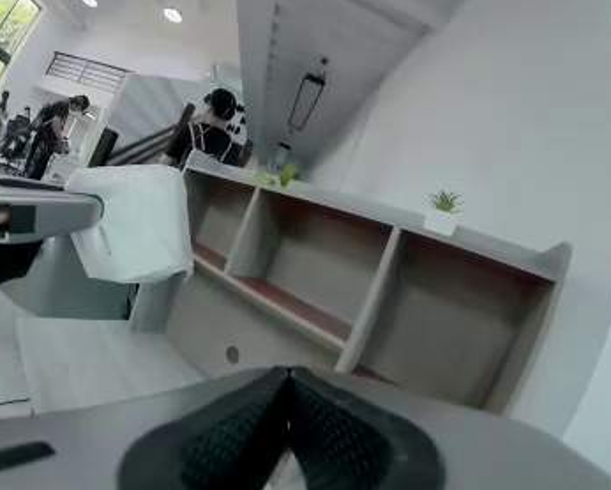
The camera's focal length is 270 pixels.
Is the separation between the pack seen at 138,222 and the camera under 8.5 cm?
No
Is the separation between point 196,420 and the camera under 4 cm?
No
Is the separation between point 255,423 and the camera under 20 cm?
Yes
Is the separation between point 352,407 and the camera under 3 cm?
No
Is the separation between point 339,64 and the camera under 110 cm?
No
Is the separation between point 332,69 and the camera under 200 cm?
No
